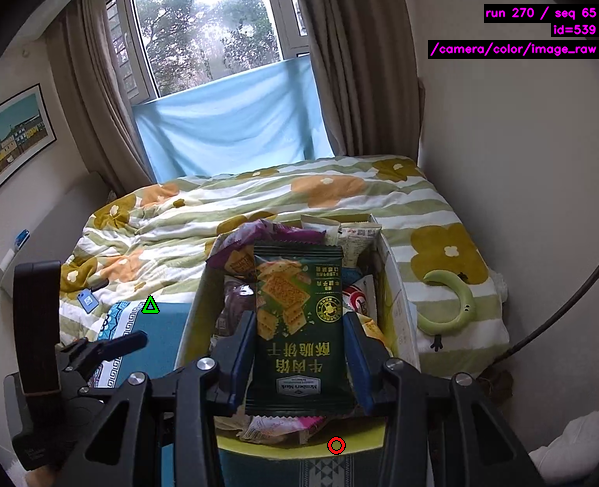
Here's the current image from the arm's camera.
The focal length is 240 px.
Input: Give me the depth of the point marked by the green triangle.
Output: 46.0cm.
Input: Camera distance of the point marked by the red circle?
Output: 14.9cm.
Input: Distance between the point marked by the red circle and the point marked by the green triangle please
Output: 48.9cm.
